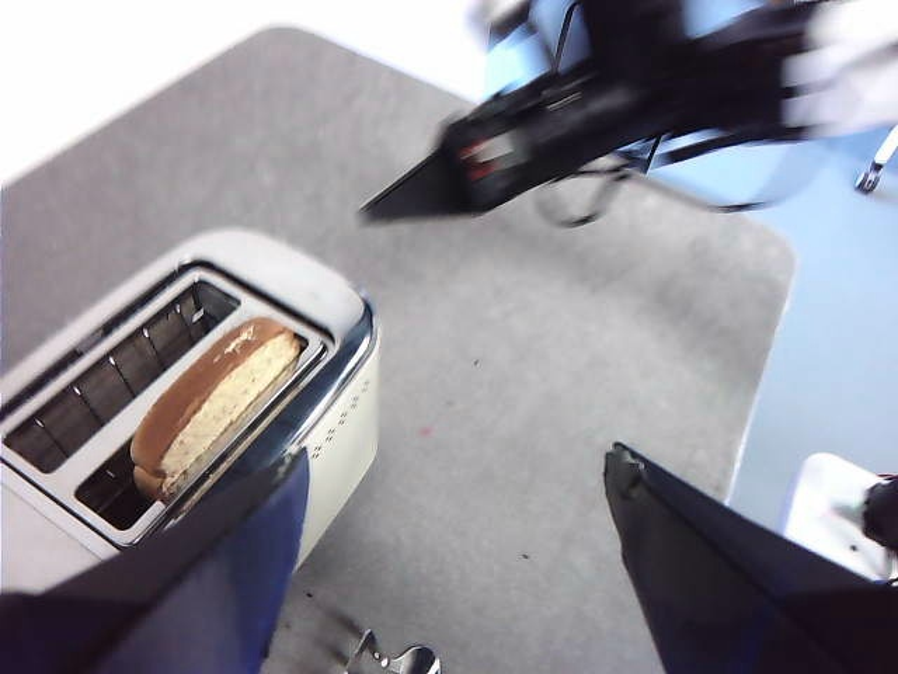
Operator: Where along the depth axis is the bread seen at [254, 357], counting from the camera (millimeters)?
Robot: 329 mm.
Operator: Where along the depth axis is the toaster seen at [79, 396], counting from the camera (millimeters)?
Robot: 372 mm.
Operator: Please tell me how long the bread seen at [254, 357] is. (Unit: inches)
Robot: 4.0 in.
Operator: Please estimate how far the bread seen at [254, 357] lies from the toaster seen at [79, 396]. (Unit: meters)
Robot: 0.125 m.
